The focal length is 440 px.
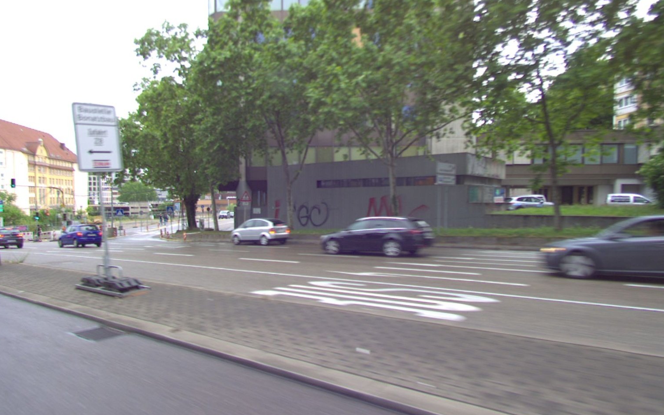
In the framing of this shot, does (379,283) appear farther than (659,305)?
Yes

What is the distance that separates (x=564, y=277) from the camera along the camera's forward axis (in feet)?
33.8

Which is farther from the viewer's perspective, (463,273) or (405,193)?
(405,193)

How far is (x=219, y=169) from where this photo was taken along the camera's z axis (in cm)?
2873

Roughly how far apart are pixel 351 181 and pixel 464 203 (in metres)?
8.87

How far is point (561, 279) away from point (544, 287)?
154 centimetres

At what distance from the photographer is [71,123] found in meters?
7.58

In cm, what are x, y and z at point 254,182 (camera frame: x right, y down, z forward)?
(-728, -226, 4081)

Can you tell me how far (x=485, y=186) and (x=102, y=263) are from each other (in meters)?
21.8

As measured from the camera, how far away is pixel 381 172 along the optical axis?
31012 millimetres

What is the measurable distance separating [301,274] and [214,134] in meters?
17.8

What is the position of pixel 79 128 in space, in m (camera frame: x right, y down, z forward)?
(-4.68, -1.42, 7.92)

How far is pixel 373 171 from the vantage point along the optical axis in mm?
31340

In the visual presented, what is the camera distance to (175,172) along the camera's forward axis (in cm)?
3422

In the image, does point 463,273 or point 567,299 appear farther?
point 463,273

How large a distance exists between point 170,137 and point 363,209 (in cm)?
1415

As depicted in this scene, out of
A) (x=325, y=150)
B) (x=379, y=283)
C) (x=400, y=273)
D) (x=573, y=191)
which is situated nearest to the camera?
(x=379, y=283)

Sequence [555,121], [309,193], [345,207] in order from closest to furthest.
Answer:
[555,121] < [345,207] < [309,193]

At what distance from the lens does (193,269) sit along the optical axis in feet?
42.0

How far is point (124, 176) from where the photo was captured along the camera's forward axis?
1300 inches

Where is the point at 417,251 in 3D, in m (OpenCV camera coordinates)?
(3.00, 1.51, 15.53)

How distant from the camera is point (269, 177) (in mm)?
37586

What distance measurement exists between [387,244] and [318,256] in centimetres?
306
